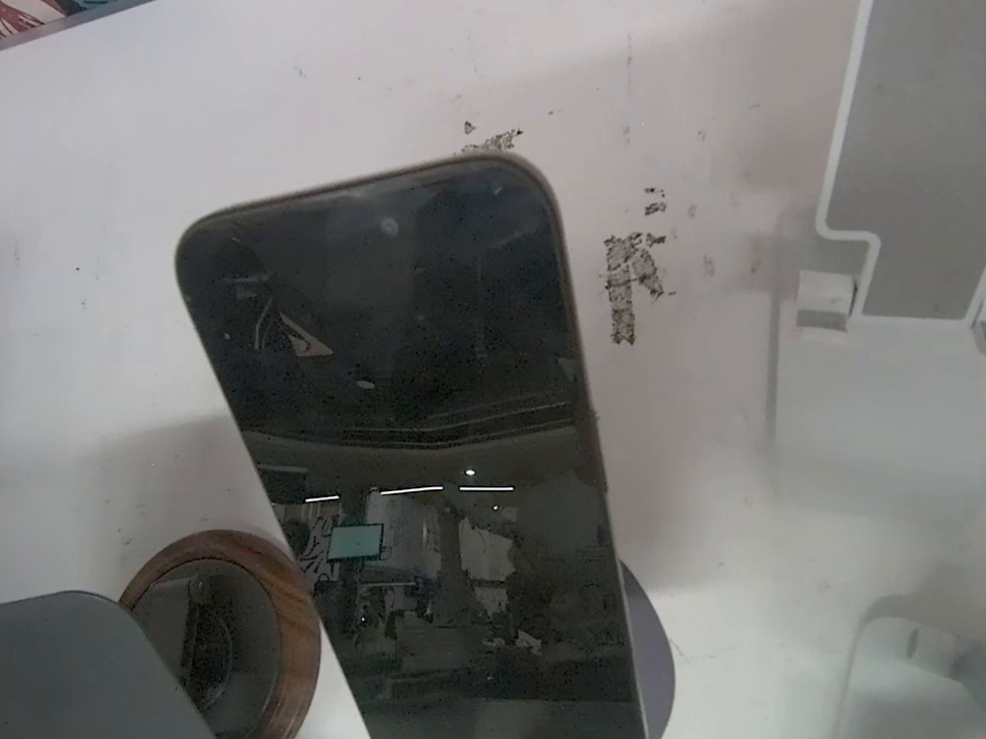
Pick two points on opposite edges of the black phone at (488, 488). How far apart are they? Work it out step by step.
Physical size ≈ 7.0 cm
Opposite edges: (281, 523), (602, 469)
Size in pixels = √((602 − 281)² + (523 − 469)²) = 326 px
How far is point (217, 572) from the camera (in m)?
0.264
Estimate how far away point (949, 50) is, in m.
0.155
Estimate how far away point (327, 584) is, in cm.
15.2
